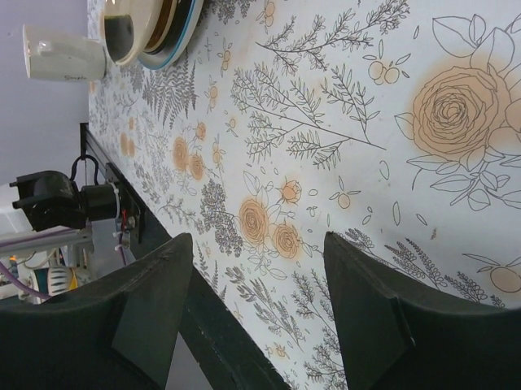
hand lined up w/ the plate seen at (187, 14) to within 2 in? no
How far in the gripper's pointing direction does the plate seen at (187, 14) lie beyond the fingertips? around 9.0 in
